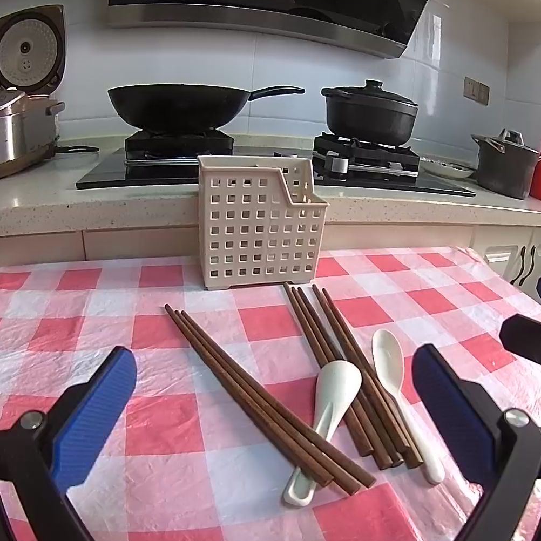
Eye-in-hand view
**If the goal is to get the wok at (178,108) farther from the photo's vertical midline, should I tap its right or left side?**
right

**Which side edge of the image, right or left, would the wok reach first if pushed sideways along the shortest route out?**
left

